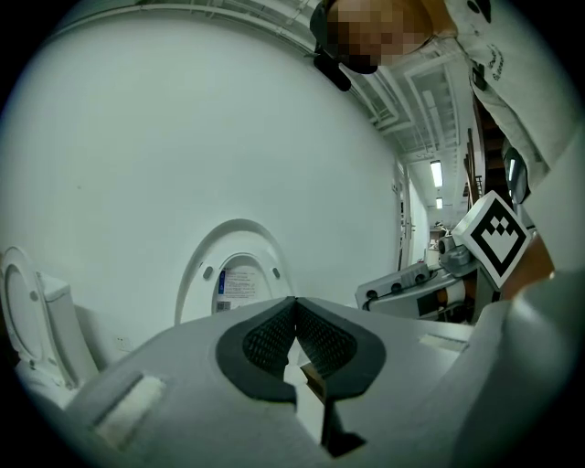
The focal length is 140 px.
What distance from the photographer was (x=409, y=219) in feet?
5.517

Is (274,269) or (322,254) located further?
(322,254)

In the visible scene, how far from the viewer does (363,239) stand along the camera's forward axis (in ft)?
3.544

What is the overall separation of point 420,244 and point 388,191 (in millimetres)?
2565

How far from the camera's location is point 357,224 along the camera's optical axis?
3.356 ft

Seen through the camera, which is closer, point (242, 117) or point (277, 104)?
point (242, 117)

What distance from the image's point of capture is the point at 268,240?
20.69 inches

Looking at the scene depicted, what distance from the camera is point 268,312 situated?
0.270 feet

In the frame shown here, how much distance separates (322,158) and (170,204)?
809 mm

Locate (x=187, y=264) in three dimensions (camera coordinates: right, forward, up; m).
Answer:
(-0.294, 0.324, -0.091)

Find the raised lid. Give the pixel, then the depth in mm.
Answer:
[237,270], 454 mm

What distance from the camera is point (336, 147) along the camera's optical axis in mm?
871

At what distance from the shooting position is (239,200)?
52.0 centimetres

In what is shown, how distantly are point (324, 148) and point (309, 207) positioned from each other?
0.432 metres

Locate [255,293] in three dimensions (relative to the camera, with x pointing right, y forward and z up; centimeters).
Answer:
(-13.8, 46.8, -22.6)

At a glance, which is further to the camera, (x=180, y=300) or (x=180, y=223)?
(x=180, y=223)

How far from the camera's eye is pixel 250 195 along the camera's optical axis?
1.796ft

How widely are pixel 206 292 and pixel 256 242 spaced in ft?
0.784
